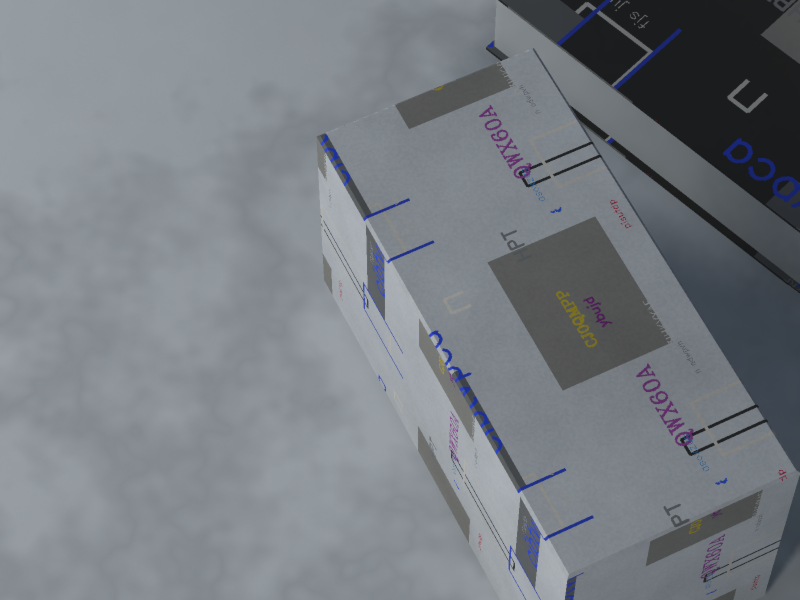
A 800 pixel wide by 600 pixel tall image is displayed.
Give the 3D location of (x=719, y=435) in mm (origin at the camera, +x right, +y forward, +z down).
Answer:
(76, 631, 32)

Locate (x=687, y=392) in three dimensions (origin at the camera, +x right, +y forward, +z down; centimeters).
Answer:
(6.9, 63.7, 2.2)

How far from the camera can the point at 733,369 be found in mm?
640

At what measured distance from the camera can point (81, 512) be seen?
703mm

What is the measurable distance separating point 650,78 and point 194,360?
148mm

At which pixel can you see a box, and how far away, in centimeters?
(546, 350), 64.2 centimeters

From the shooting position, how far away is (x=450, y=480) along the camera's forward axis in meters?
0.688

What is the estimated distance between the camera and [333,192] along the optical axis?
68.1 centimetres

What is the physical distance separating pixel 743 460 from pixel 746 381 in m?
0.096

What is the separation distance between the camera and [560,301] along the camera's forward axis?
64.9cm

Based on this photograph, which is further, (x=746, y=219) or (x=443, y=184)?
(x=746, y=219)

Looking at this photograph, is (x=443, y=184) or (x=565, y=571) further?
(x=443, y=184)

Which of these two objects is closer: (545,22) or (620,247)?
(620,247)

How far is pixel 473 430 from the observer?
642 mm

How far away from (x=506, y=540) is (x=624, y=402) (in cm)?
4.9

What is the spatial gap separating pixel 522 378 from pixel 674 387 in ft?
0.119

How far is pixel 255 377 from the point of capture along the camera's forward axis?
0.723 meters

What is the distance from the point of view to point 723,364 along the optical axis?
2.101ft
